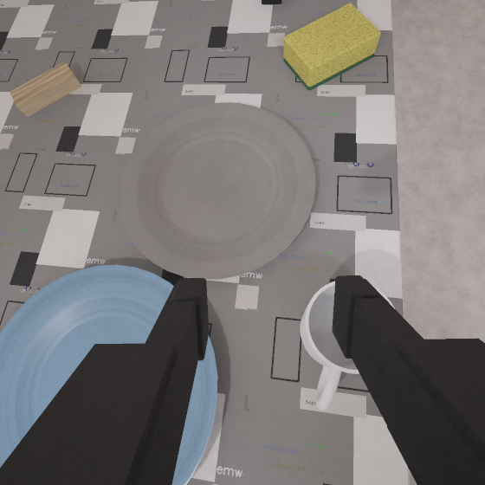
lateral move to align with the sponge at (330, 46) (millimetres; use signs: + is left): -105
TCP delta to the plate at (217, 190) (millimetres; count left and up and forward as positive): (+43, +9, +302)
the point at (326, 36) L/R of the gripper: right
gripper advance to level with the plate at (69, 335) (millimetres): 217
axial distance tip to the point at (58, 192) (millimetres): 334
fingertip aim correction toward the plate at (69, 335) (millimetres; positive means left and up): (+211, -148)
the point at (58, 192) lateral offset from jaws (millimetres; use signs: + is left): +265
